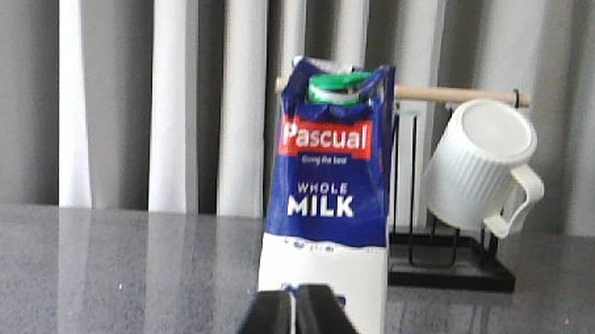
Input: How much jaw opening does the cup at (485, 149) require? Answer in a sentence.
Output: A gripper closing on the cup at (485, 149) needs an opening of about 10.1cm.
